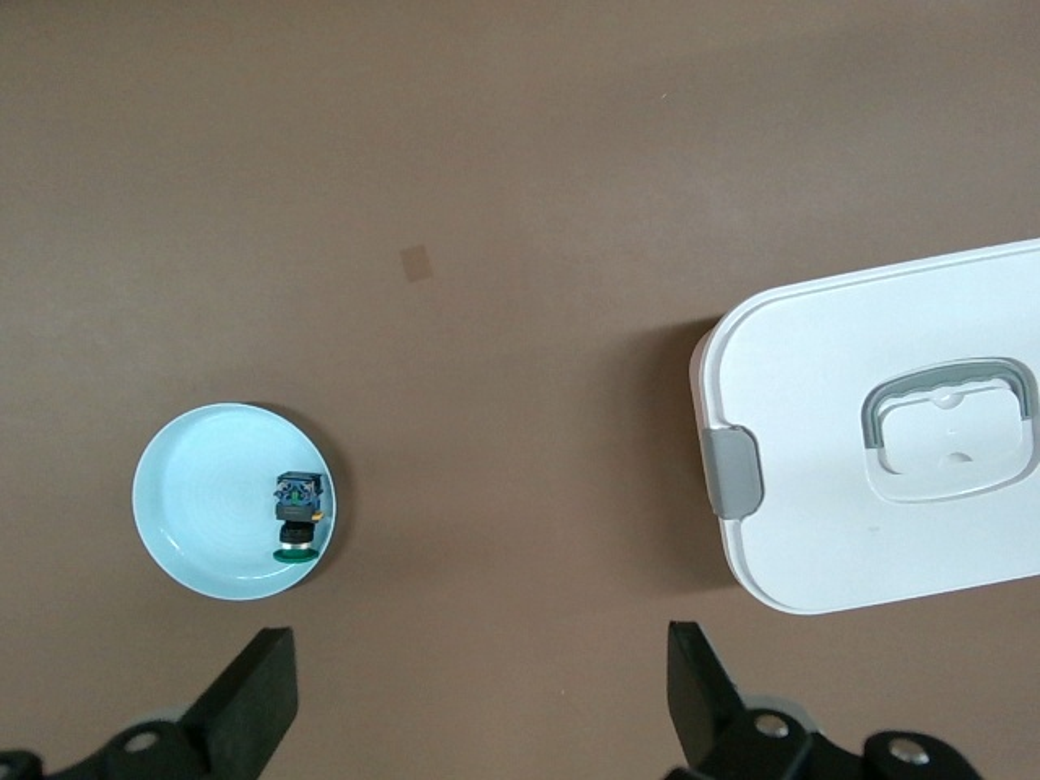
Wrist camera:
[INFO] width across the blue plate: 18.2cm
[INFO] the blue plate distance from viewpoint: 58.0cm
